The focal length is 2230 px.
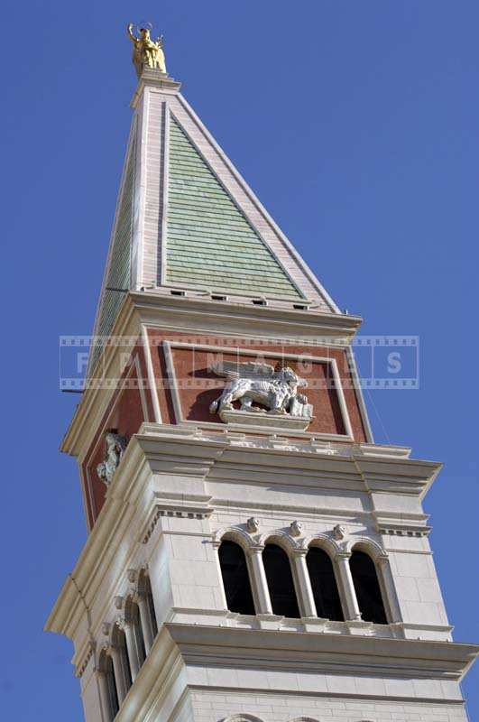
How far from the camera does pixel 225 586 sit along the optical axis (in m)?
57.3

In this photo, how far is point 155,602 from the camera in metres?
57.5

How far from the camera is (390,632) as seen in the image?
57.7 meters

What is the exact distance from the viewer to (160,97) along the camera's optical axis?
7425 centimetres

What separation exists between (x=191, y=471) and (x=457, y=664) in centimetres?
857

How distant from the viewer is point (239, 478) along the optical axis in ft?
196

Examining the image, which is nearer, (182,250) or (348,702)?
(348,702)

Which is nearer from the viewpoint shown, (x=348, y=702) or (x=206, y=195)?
(x=348, y=702)

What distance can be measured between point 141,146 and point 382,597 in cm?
1903

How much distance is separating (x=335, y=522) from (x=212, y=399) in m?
4.99

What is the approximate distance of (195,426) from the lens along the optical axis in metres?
60.4

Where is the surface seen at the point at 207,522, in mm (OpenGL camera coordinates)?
(-846, -4218, -58219)

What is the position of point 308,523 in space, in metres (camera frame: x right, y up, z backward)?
(1.85, -4.33, -59.47)

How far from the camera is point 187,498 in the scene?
2296 inches

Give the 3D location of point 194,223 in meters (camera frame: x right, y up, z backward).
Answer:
(-1.36, 4.16, -67.56)

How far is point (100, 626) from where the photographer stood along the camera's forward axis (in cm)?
6184

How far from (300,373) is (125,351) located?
5014 millimetres

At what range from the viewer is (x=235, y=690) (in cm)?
5491

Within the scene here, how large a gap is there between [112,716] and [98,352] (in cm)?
1160

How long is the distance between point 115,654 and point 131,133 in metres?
20.2
